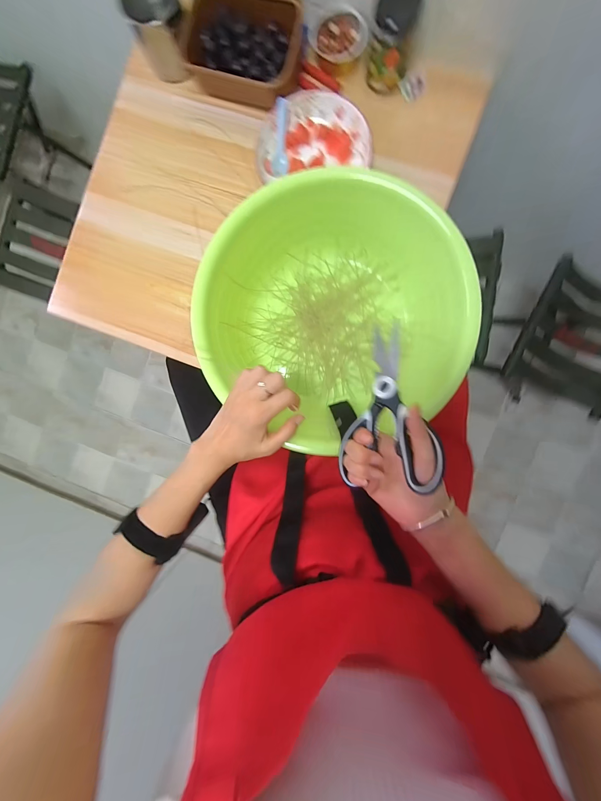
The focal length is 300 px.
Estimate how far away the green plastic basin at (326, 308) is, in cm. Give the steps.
Opposite edges: (190, 311), (481, 311)
Real size parallel to the image plane ≈ 41.8 cm
Apparent size = 481 − 190 = 291 px
Distance from the camera = focal length × real size / apparent size = 300 × 41.8 / 291 = 43.1 cm
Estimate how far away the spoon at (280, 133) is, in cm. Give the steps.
Opposite edges: (279, 97), (279, 177)
Real size parallel to the image plane ≈ 12.7 cm
Apparent size = 177 − 97 = 80 px
Distance from the camera = focal length × real size / apparent size = 300 × 12.7 / 80 = 47.6 cm
